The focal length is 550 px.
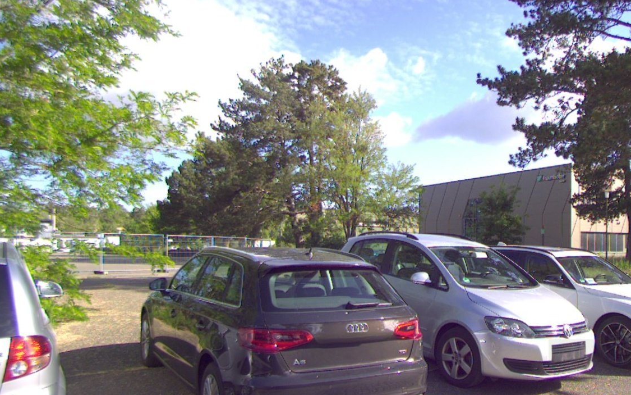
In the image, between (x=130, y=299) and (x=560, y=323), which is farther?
(x=130, y=299)

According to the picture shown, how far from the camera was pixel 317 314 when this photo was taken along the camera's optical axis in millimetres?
3864

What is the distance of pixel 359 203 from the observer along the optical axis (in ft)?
144

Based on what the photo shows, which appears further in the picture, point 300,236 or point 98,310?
point 300,236

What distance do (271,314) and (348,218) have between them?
50049mm

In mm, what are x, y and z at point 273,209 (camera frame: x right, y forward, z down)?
(-3543, 48931, 1024)

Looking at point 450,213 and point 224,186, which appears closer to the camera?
point 224,186

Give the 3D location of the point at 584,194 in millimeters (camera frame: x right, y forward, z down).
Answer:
(22255, 43533, -297)

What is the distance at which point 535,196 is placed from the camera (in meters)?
59.6

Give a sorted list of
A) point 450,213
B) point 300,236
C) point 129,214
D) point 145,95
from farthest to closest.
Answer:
1. point 450,213
2. point 300,236
3. point 129,214
4. point 145,95

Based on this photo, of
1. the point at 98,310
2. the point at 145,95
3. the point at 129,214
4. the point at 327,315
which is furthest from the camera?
the point at 129,214

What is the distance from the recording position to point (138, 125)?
10.9 m

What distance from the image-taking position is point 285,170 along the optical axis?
54655 millimetres

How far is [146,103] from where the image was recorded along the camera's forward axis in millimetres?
9080

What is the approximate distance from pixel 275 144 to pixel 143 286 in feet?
118

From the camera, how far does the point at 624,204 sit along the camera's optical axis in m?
39.1

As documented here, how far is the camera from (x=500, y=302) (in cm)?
560

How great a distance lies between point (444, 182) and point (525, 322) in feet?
233

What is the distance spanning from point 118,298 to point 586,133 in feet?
43.8

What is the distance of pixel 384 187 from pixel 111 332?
40.9m

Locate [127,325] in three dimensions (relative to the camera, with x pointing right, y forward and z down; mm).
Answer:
(-2904, 8897, 1915)

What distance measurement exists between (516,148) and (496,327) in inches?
808

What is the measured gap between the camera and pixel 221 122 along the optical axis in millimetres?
52168
